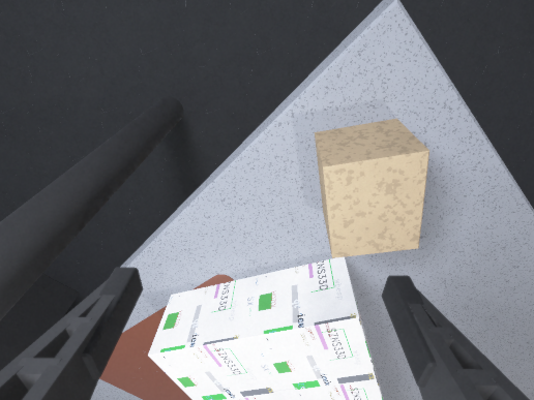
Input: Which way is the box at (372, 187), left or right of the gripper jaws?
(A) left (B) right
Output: (B) right
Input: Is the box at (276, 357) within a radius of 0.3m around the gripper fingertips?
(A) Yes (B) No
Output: (A) Yes
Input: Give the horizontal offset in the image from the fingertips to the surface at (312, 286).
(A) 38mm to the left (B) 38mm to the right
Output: (B) 38mm to the right
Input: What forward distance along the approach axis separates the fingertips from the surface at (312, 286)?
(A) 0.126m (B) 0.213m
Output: (A) 0.126m
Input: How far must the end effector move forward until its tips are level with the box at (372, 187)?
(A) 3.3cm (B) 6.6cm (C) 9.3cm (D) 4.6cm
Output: (C) 9.3cm
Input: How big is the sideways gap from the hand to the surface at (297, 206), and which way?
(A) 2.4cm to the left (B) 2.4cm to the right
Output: (B) 2.4cm to the right
